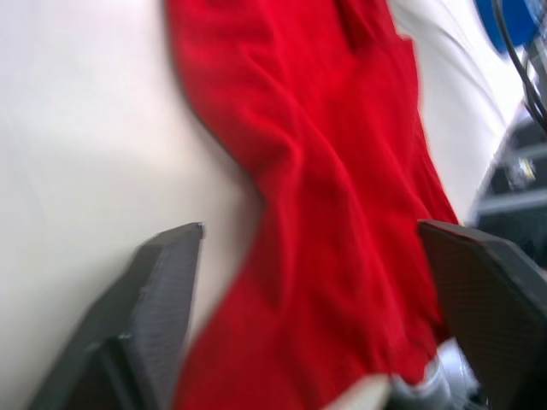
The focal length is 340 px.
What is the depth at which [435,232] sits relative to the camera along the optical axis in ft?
0.296

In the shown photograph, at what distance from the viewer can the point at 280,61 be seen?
0.429ft

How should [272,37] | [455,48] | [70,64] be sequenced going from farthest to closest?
[455,48] > [272,37] > [70,64]

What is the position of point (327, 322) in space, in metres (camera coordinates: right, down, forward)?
(0.017, 0.038, 0.107)

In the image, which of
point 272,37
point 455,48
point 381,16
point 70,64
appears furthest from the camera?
point 455,48

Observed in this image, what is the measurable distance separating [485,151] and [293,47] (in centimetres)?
27.4

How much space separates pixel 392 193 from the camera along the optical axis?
0.147 m

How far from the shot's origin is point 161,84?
0.117m

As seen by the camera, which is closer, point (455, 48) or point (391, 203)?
point (391, 203)

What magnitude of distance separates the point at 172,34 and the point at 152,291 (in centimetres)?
10.0

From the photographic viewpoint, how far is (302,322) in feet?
0.338

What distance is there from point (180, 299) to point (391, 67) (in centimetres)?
16.4

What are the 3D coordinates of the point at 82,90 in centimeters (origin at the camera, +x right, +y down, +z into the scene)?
(-5.7, -3.4, 10.0)

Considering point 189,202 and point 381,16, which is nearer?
point 189,202

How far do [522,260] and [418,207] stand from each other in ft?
0.275

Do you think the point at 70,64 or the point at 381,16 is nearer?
the point at 70,64

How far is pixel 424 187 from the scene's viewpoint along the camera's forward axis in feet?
0.649

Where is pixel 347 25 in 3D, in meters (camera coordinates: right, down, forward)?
(0.042, -0.103, 0.191)

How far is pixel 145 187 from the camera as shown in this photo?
0.105 m

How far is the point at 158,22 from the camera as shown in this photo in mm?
122

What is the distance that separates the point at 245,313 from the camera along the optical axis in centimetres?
9.9

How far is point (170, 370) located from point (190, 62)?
0.102 metres

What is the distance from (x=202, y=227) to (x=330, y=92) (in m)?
0.102
